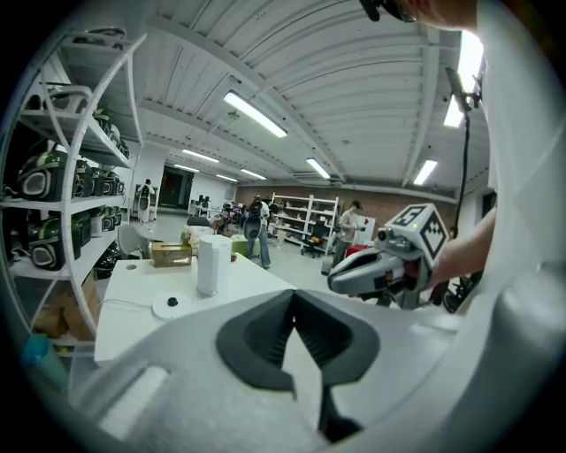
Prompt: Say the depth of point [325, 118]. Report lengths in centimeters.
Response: 193.9 centimeters.

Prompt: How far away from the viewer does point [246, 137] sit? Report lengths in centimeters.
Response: 305.4 centimeters.

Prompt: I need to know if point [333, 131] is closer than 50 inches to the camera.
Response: No.

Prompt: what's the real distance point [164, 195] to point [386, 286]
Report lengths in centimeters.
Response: 685.3 centimeters.

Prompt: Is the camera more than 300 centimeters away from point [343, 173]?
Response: Yes.

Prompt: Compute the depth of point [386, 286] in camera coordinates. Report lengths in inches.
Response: 5.9 inches.

